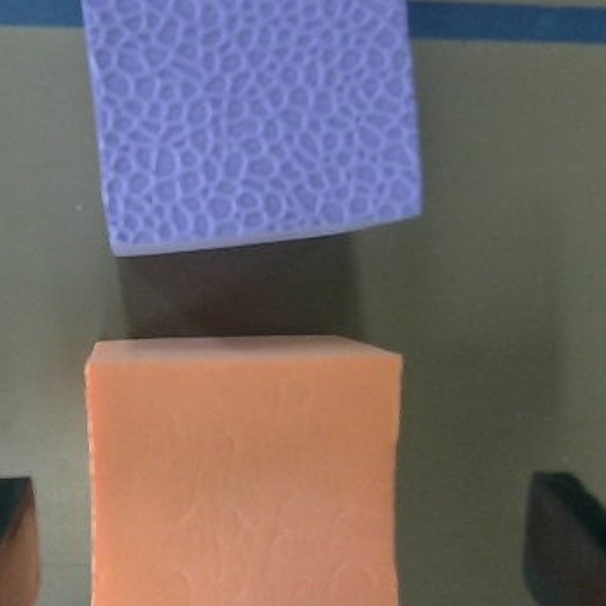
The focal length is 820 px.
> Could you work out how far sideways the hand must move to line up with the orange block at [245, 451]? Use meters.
0.007 left
